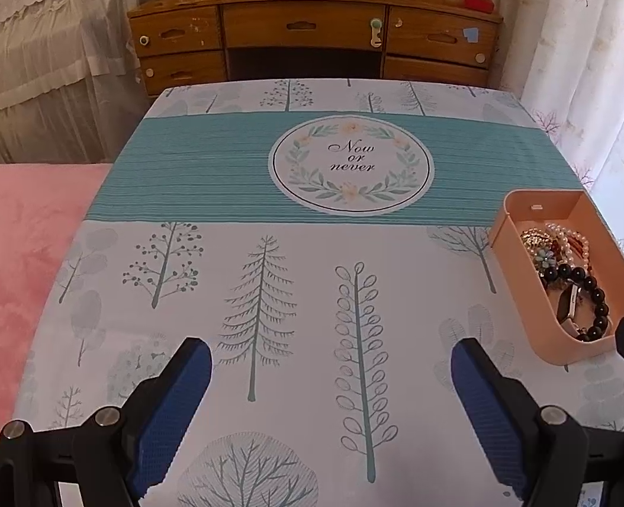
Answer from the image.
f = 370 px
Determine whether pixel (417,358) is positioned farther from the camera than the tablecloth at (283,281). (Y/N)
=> N
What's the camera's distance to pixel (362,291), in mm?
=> 319 mm
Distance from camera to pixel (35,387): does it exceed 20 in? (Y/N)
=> N
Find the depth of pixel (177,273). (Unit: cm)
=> 33.6 cm
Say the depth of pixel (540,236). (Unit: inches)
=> 13.3 in
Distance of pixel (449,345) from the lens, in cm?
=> 28.1 cm
